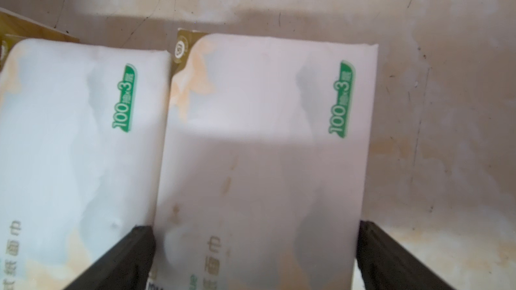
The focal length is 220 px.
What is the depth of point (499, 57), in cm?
13.4
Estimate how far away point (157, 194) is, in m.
0.096
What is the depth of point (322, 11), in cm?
14.4
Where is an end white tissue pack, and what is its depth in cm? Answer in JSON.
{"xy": [270, 109], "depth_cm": 8.9}
